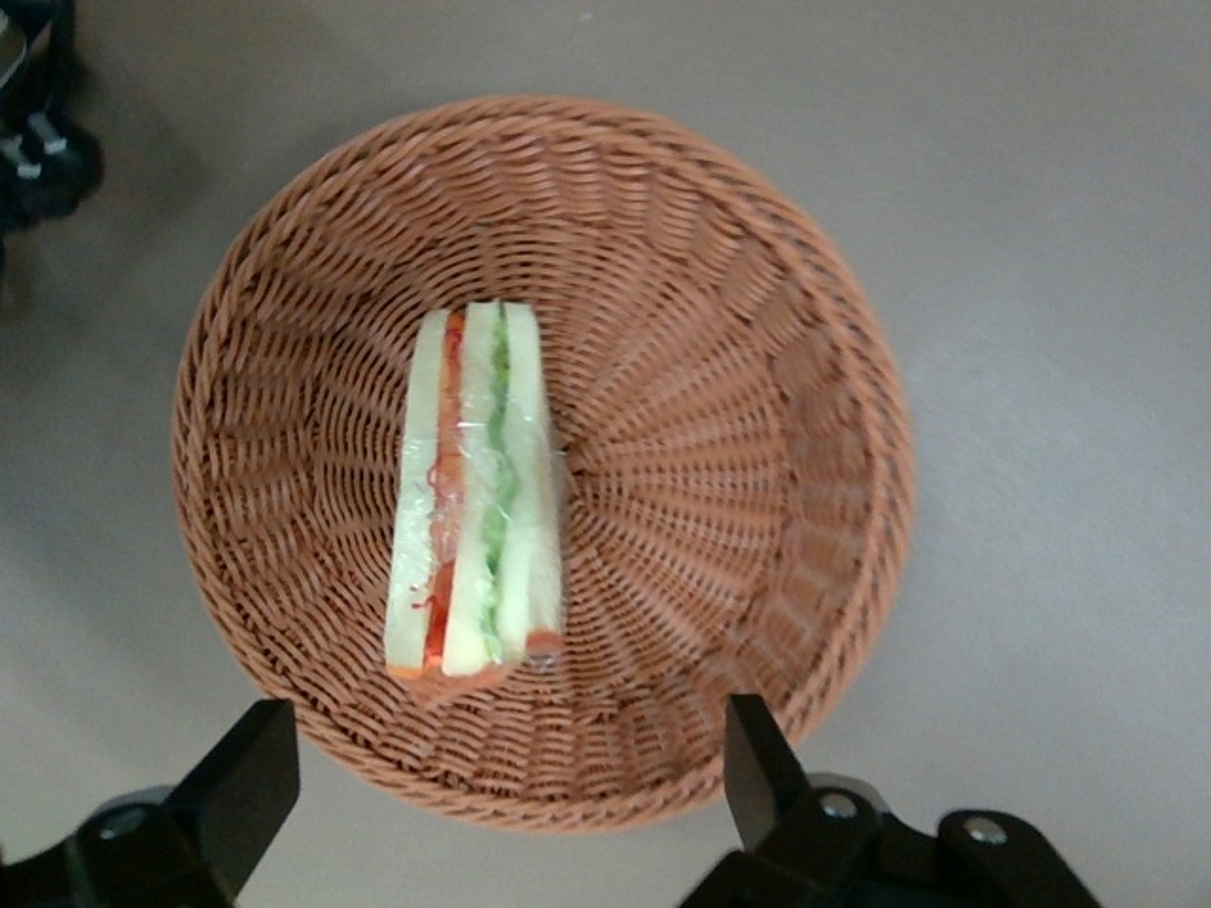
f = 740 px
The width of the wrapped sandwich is 5.7 centimeters.
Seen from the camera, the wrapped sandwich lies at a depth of 24.5 centimeters.
